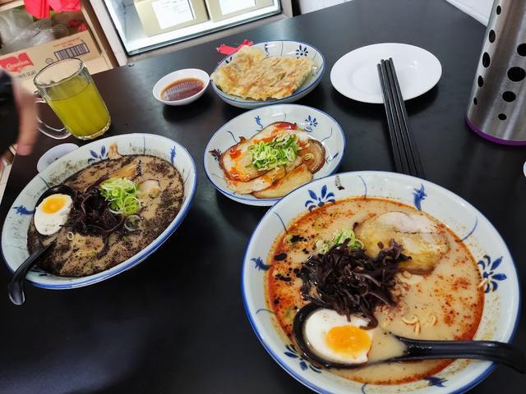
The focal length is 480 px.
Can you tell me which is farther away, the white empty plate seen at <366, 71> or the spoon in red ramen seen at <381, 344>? The white empty plate
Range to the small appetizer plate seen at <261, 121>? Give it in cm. 62.2 centimeters
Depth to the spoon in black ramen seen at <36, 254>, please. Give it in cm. 46.4 centimeters
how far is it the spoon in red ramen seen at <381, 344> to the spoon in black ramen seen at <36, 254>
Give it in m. 0.332 meters
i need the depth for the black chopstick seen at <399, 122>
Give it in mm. 534 millimeters
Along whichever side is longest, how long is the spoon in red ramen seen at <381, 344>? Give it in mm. 182 millimeters
